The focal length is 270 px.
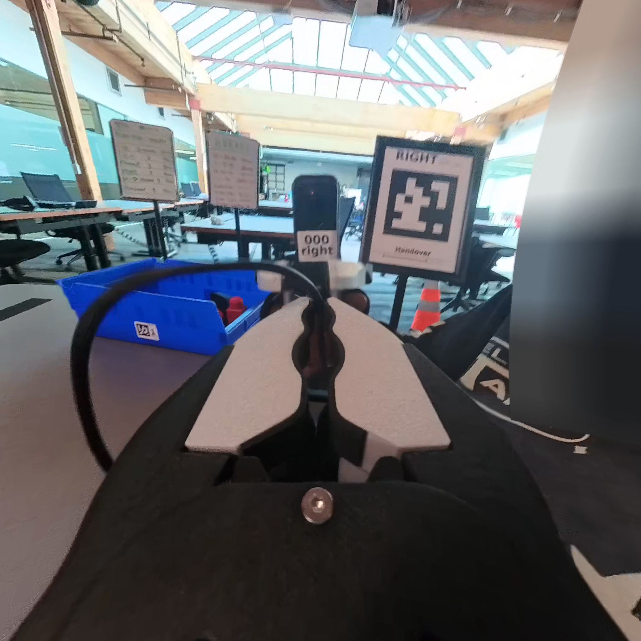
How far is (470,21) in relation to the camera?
322.1 centimetres

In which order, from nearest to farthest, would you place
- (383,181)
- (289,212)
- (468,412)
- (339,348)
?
(468,412) → (339,348) → (383,181) → (289,212)

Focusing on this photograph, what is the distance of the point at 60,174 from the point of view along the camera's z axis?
15.246 feet

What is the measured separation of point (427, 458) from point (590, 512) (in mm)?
189

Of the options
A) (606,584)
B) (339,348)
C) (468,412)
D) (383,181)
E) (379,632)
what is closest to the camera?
(379,632)

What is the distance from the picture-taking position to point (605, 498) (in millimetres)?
162

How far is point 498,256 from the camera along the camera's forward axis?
2296 mm

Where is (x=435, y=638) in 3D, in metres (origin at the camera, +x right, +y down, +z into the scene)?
(0.016, 0.043, 0.036)

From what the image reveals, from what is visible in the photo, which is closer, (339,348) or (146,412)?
(339,348)

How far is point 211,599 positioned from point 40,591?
0.856 ft

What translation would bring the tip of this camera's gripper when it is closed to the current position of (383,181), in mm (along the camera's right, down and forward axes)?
(146, -309, 473)

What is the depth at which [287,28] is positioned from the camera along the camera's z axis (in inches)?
177.59

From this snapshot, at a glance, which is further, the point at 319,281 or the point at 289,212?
the point at 289,212

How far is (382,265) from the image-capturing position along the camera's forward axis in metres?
0.62

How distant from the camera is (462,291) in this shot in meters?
2.54

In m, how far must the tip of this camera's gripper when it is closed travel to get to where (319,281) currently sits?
0.07

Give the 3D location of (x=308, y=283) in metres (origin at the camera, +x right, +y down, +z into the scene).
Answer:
(-0.005, -0.017, 0.123)

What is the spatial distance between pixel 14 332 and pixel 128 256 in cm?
406.9

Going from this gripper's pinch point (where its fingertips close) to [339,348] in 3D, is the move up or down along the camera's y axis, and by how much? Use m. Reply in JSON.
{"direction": "down", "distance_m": 0.019}

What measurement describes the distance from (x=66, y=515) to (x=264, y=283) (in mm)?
264

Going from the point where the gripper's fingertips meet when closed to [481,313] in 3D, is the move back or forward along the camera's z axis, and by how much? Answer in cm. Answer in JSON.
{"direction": "forward", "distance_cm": 19.1}

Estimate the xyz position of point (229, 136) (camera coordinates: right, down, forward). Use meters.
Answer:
(-0.430, -0.873, 1.277)

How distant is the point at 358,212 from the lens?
4.65 meters

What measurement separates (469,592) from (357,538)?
0.02 m

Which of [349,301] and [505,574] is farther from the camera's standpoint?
[349,301]

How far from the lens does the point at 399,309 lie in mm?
737

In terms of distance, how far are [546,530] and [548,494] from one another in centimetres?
18.5
